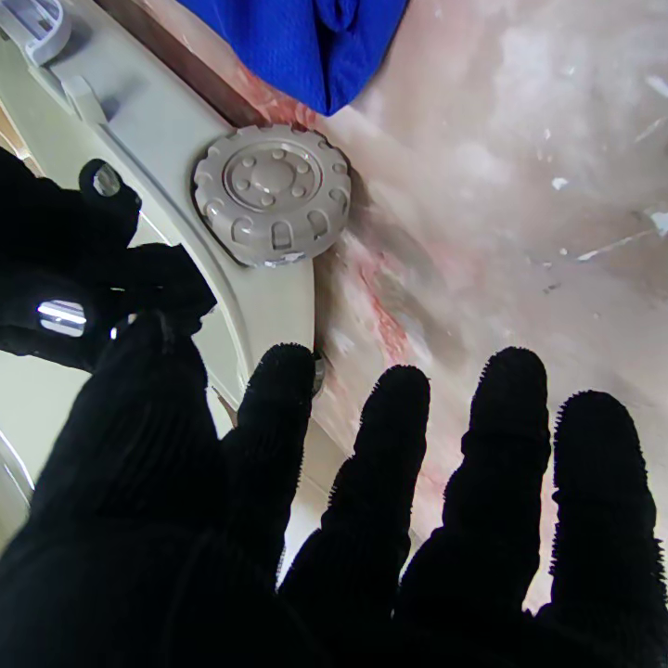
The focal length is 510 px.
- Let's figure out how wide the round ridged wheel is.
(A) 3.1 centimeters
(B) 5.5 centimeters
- B
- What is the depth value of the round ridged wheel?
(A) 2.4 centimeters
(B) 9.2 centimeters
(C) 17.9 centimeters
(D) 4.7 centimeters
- C
